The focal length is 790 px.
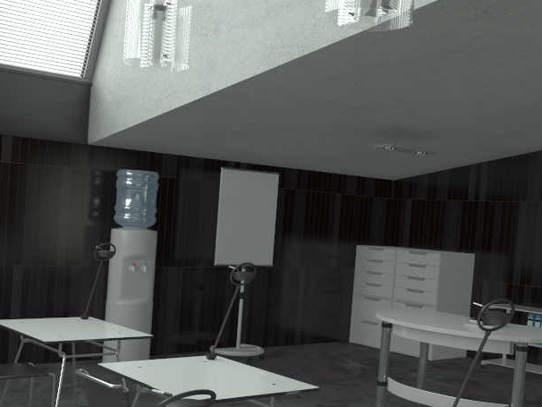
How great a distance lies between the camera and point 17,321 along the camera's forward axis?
5208mm

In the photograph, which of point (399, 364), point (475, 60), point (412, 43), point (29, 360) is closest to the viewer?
point (412, 43)

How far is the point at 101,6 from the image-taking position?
7.13 m

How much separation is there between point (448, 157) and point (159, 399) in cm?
417

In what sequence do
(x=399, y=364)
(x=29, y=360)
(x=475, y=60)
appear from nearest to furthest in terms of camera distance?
(x=475, y=60), (x=29, y=360), (x=399, y=364)

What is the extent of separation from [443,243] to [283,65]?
14.9ft

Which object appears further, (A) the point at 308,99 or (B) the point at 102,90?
(B) the point at 102,90

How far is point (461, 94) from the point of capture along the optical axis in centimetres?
597

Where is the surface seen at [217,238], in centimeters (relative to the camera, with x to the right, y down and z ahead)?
(-51, 34, 774)

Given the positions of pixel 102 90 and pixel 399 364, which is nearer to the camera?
pixel 102 90

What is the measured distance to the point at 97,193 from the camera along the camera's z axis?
24.2 feet

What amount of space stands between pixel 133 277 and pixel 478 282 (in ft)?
12.6

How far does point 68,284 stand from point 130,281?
57cm

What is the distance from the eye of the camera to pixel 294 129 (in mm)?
6940

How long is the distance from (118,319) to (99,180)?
1.29 meters

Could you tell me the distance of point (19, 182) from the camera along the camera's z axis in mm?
6922

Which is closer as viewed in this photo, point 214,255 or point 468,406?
point 468,406

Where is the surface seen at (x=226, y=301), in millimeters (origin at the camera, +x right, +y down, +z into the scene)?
(-462, 1022, 8291)

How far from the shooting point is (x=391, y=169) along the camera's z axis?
29.6 feet

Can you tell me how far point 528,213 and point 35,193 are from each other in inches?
193

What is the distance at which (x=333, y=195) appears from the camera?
30.1 ft

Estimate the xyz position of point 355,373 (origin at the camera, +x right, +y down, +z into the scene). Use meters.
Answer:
(0.80, 1.61, 7.43)

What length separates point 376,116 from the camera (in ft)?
21.6
